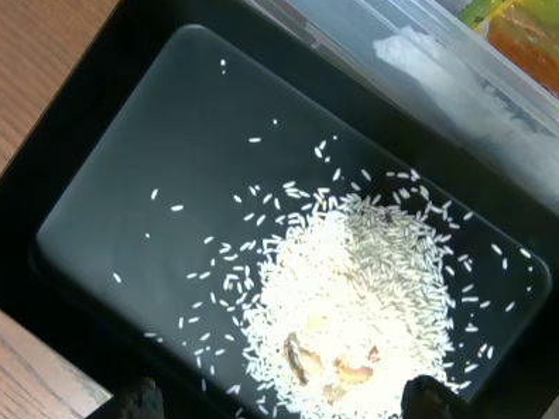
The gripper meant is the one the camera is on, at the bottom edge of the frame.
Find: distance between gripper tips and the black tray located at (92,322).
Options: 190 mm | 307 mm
190 mm
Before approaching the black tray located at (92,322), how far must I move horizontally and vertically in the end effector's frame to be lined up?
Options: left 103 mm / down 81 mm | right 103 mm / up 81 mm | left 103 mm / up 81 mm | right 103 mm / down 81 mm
left 103 mm / down 81 mm
